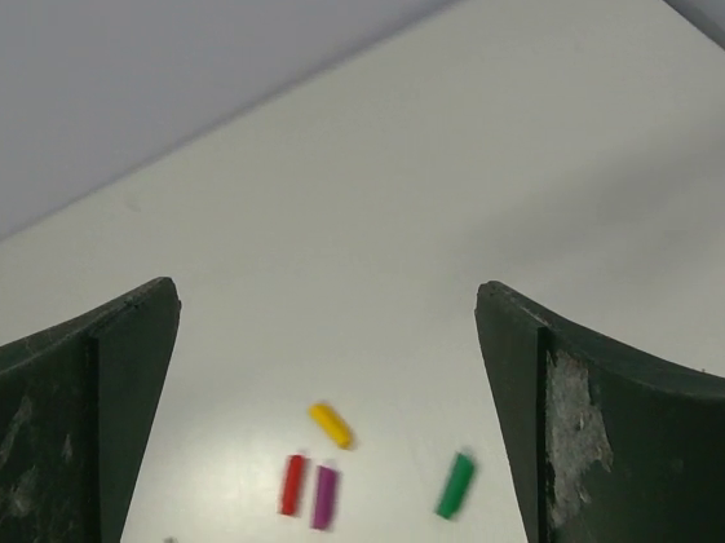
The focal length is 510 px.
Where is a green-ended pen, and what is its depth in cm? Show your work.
Location: (462, 471)
Endpoints: (445, 517), (467, 456)
Size in pixels = √((467 − 445)² + (517 − 456)²) = 65 px
Actual size ≈ 4.1 cm
Distance from the camera = focal length × actual size ÷ size in pixels = 510 × 4.1 ÷ 65 = 32.2 cm
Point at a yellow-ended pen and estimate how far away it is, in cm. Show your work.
Location: (321, 413)
Endpoints: (315, 405), (351, 444)
Size in pixels = √((351 − 315)² + (444 − 405)²) = 53 px
Actual size ≈ 4.1 cm
Distance from the camera = focal length × actual size ÷ size in pixels = 510 × 4.1 ÷ 53 = 39.5 cm
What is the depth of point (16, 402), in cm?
7.4
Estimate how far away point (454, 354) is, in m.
0.389
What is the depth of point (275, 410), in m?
0.423
